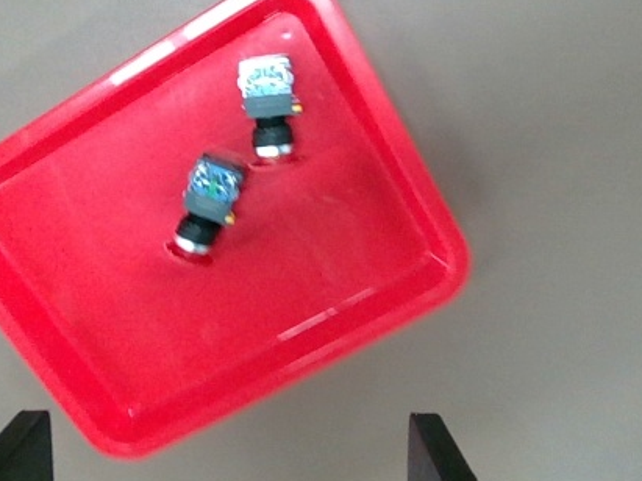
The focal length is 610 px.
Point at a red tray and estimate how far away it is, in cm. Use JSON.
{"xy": [149, 342], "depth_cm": 48.0}
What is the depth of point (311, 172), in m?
0.440
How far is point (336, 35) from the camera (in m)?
0.389
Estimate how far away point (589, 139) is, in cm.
43.3
